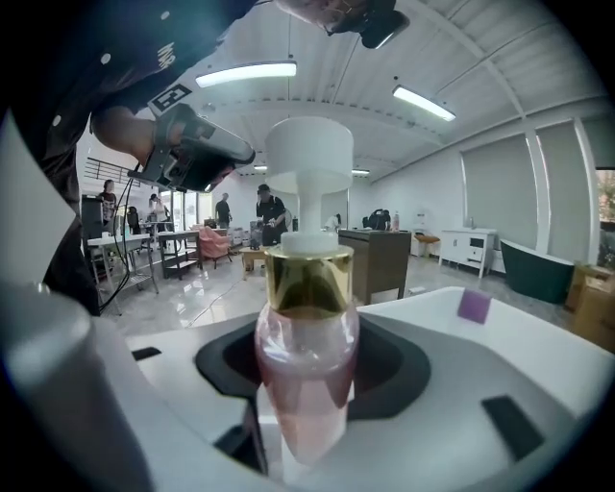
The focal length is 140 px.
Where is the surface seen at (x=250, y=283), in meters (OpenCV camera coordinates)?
(-0.920, 0.616, 2.026)

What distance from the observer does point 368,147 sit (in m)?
3.56

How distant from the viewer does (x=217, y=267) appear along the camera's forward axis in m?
2.75

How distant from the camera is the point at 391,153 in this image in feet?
12.44

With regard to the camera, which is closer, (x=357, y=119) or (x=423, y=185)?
(x=357, y=119)

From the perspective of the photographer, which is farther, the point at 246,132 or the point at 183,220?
the point at 183,220

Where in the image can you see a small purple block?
[474,304]

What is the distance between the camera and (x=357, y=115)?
7.281 feet

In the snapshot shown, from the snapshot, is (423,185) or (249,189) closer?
(423,185)

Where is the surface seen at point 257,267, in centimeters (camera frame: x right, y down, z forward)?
(-108.9, 49.4, 275.1)

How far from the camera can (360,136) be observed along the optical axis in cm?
302.6

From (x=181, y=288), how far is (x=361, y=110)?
14.129ft

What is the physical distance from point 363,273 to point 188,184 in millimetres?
1388

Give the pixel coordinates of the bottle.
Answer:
(306, 356)

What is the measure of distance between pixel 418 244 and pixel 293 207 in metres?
4.50

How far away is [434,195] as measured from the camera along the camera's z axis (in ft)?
9.71

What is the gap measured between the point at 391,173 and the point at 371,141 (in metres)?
1.78

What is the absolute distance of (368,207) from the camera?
5.93 m

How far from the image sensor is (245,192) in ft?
17.67
